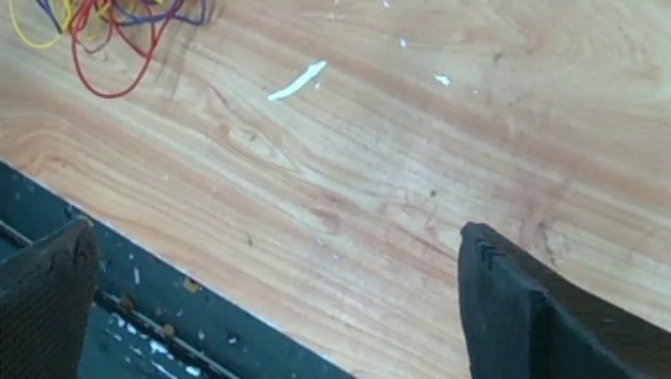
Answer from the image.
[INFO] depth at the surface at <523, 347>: 10.7 centimeters.
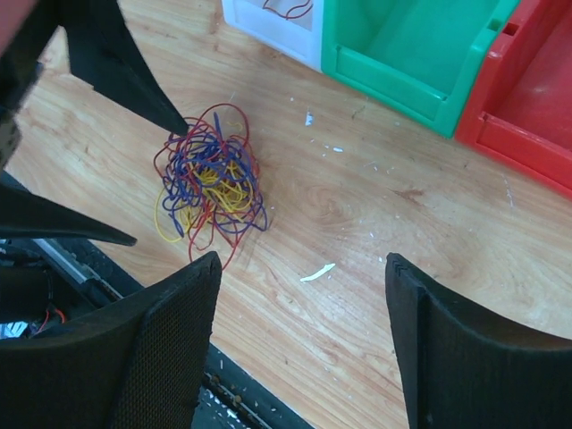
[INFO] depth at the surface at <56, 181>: 50.6 centimeters.
